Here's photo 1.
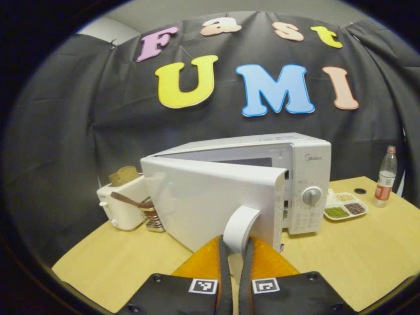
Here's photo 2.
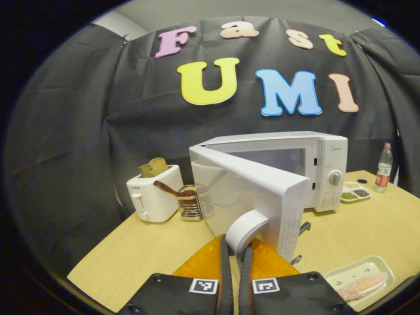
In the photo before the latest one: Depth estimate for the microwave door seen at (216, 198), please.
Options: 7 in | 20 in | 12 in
7 in
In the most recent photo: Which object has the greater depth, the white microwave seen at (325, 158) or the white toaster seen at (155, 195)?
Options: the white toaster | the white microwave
the white toaster
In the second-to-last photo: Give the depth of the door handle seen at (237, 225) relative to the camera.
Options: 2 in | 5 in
5 in
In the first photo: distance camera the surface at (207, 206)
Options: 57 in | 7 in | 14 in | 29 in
7 in
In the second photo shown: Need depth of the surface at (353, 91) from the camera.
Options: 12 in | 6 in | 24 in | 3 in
24 in
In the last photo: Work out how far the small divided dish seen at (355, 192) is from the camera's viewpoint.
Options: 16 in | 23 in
16 in
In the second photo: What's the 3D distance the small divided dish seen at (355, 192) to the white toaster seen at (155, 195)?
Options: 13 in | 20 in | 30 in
30 in
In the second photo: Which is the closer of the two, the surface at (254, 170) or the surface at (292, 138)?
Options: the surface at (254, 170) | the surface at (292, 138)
the surface at (254, 170)
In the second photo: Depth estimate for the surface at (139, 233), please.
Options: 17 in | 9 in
17 in
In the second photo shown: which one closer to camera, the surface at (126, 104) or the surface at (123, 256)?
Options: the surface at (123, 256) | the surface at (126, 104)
the surface at (123, 256)
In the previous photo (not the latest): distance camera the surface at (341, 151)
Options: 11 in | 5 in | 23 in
23 in
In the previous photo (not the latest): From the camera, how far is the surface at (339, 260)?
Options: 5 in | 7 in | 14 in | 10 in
7 in
